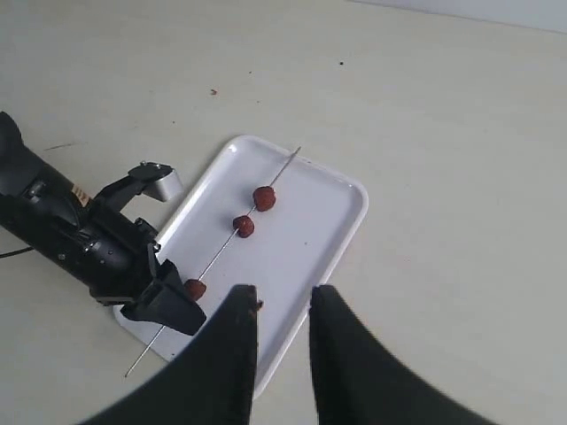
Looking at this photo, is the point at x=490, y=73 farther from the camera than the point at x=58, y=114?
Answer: No.
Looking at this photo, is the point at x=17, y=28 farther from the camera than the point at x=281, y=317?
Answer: Yes.
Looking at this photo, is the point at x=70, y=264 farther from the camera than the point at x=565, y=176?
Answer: No.
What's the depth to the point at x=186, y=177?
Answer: 55.0 cm.
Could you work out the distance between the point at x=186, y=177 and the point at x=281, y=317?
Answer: 21.6 cm.
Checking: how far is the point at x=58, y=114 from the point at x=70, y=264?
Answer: 37.2 cm.
